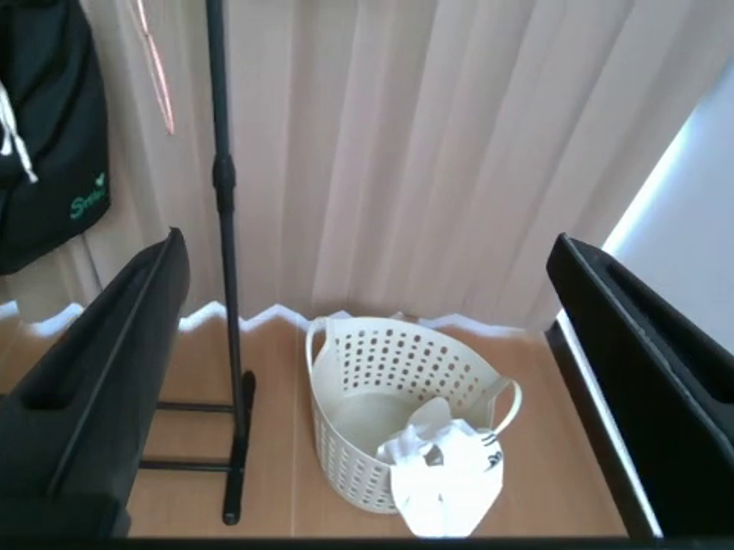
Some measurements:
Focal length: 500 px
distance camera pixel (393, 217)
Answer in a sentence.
From where the picture was taken, pixel (393, 217) is about 134.5 centimeters away.
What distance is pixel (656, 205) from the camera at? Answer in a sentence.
Along the camera's viewing axis, pixel (656, 205) is 129.4 centimeters out.
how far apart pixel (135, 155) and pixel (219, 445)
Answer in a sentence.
A straight line from pixel (135, 155) to pixel (219, 445) would be 76.6 centimeters long.
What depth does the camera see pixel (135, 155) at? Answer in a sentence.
Looking through the camera, pixel (135, 155) is about 112.8 centimeters away.
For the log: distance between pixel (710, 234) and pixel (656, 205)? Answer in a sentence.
The Euclidean distance from pixel (710, 234) to pixel (656, 205) measures 18.9 centimeters.
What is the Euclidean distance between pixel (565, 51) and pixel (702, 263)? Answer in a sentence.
The straight-line distance between pixel (565, 51) and pixel (702, 263) is 56.4 centimeters.
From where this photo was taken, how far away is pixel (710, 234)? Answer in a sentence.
From where the picture was taken, pixel (710, 234) is about 112.8 centimeters away.
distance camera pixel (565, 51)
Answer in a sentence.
Looking through the camera, pixel (565, 51) is about 104.6 centimeters away.
